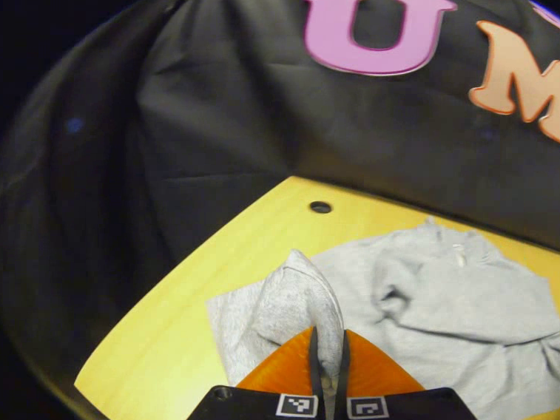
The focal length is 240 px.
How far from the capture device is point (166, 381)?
0.18 metres

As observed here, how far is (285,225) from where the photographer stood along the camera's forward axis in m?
0.45

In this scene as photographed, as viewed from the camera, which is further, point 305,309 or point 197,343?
point 197,343

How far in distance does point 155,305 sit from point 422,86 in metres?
0.63

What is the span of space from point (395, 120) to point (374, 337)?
453mm

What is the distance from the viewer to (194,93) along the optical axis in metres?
0.53

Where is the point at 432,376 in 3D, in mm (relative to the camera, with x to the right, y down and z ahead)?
(155, 207, 156)

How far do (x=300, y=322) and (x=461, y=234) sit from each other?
425 millimetres

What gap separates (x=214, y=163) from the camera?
24.36 inches

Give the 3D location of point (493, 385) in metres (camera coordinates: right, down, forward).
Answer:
(0.231, 0.229, 0.107)

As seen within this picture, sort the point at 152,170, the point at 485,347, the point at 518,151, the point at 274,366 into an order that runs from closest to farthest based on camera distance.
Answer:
the point at 274,366 < the point at 485,347 < the point at 518,151 < the point at 152,170

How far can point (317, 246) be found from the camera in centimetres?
38.7

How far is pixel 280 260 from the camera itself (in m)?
0.36

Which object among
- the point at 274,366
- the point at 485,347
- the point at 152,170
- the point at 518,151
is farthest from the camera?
the point at 152,170

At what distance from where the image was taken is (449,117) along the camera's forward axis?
35.6cm

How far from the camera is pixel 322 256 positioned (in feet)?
1.16

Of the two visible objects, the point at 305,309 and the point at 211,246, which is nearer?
the point at 305,309

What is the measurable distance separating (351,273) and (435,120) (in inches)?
15.09

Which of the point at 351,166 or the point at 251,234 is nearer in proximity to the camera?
the point at 251,234

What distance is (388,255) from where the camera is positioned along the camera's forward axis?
0.33 m

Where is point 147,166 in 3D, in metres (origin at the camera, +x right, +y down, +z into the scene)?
(-0.399, -0.152, 0.616)

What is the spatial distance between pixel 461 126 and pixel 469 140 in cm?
3.8

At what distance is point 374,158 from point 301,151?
182 millimetres
